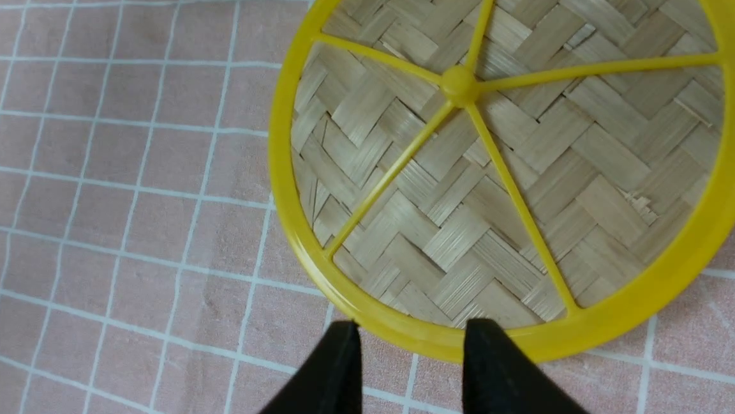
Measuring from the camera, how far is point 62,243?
382 mm

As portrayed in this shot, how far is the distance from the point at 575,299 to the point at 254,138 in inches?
7.70

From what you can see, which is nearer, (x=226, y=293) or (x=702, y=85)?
(x=702, y=85)

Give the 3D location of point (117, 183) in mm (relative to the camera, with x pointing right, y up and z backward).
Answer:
(-157, 15, -372)

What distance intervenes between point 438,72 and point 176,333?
0.203m

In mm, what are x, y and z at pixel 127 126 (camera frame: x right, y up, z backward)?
(-153, 52, -378)

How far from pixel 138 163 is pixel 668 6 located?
0.991 ft

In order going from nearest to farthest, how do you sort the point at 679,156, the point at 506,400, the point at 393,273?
the point at 506,400 < the point at 679,156 < the point at 393,273

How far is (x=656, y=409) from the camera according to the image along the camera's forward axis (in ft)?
0.735

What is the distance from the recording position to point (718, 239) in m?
0.214

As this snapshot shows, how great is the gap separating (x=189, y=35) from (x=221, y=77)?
4.3 centimetres

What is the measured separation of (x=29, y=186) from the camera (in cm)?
40.8

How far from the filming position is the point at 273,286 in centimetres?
30.8

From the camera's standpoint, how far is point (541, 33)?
0.798 ft

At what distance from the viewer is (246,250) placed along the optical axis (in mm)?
320

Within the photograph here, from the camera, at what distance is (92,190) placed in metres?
0.381

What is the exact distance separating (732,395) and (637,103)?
0.117 meters

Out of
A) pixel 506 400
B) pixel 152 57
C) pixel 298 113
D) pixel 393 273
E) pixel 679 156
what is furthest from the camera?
pixel 152 57

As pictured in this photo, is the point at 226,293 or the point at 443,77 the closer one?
the point at 443,77

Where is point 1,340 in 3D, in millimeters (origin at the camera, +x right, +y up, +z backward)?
(-239, -88, -388)

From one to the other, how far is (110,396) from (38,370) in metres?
0.063

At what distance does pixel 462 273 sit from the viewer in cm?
24.4

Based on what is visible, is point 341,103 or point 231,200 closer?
point 341,103
